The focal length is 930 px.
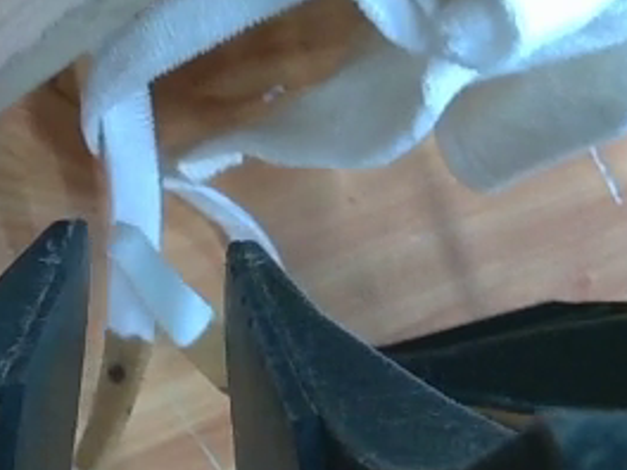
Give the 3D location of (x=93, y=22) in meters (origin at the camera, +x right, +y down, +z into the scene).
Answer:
(-0.028, -0.027, 0.115)

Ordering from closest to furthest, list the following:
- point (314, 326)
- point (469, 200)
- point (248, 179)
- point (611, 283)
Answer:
point (314, 326) → point (248, 179) → point (469, 200) → point (611, 283)

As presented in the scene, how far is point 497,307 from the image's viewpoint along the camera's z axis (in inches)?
12.80

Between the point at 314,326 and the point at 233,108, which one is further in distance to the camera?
the point at 233,108

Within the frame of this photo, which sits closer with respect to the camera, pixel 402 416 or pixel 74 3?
pixel 402 416

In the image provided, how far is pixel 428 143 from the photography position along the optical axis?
317 mm

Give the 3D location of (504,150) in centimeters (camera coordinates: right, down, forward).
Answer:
(4.4, -2.0, 22.9)

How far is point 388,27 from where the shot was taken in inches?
5.19

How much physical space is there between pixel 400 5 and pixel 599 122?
0.293 ft

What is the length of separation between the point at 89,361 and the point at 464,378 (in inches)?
3.53

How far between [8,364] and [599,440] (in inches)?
2.55

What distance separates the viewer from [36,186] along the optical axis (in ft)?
0.737

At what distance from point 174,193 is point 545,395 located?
110mm

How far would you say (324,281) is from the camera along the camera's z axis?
0.915ft

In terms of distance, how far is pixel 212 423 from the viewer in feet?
0.811

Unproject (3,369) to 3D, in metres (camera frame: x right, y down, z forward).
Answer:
(-0.029, 0.013, 0.086)

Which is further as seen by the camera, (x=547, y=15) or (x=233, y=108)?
(x=233, y=108)

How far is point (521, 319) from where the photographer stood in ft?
0.746

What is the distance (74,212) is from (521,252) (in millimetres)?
169

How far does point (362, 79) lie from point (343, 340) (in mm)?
68

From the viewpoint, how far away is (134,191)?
0.187m

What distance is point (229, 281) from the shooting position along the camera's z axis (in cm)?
13.4

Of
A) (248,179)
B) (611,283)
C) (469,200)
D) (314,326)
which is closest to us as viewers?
(314,326)
